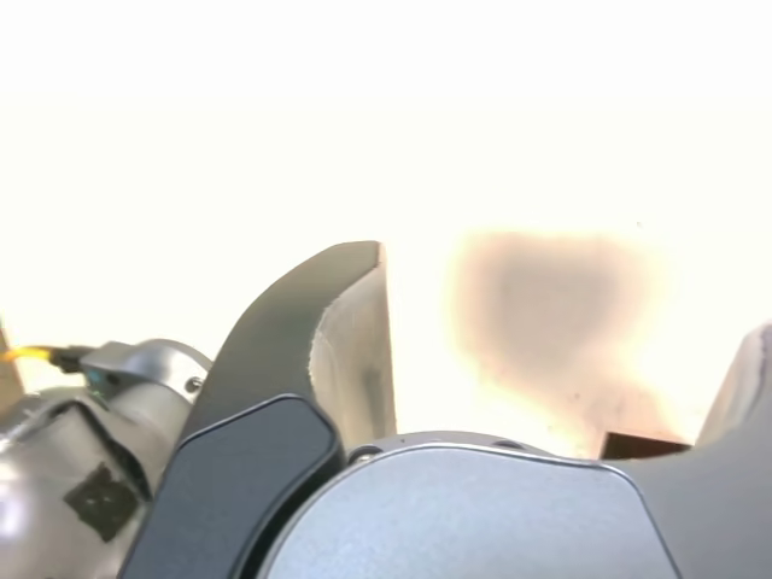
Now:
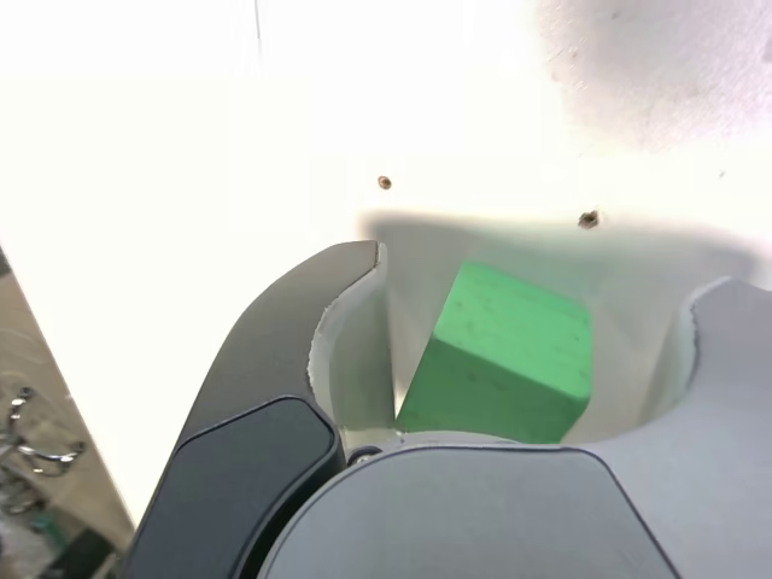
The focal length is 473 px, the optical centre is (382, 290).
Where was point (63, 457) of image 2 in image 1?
out of view
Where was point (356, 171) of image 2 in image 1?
out of view
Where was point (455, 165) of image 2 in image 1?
out of view
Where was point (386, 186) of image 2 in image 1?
out of view
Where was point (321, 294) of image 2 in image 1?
moved
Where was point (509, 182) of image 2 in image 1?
out of view
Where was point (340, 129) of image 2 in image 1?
out of view
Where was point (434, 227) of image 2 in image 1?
out of view
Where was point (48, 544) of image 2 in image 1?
out of view
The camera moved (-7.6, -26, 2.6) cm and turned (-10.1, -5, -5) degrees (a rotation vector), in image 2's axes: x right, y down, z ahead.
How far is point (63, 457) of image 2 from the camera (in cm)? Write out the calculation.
Same point in image 1: out of view, so can't triangulate
Estimated depth ≈ 237.5 cm
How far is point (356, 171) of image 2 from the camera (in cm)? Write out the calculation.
Same point in image 1: out of view, so can't triangulate
Estimated depth ≈ 13.8 cm
